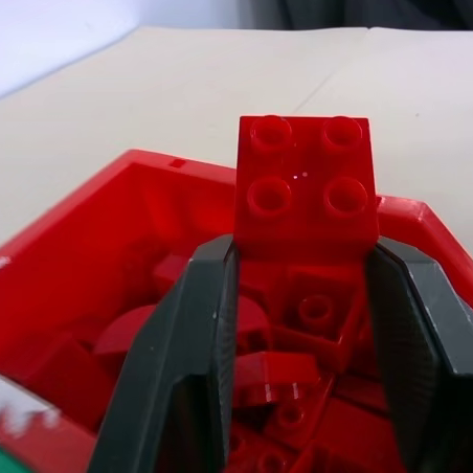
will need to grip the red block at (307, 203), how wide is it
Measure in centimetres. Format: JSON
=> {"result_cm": 3.2}
